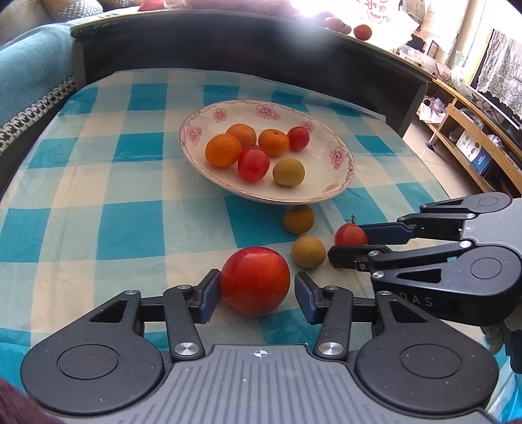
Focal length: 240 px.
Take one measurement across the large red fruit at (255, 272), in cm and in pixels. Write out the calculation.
True span: about 4.2 cm
Opposite edges: (255, 246), (255, 316)
Span in pixels = 316 - 246 = 70 px
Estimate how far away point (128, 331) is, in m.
0.064
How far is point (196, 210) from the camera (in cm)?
20.5
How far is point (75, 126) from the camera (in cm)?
23.3
